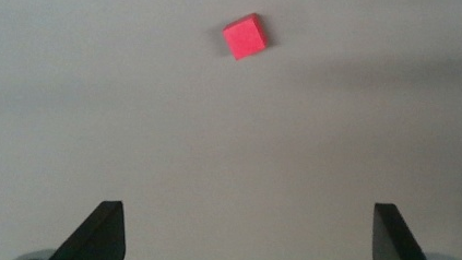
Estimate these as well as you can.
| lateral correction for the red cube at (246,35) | left |
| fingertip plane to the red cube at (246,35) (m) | 0.277 |
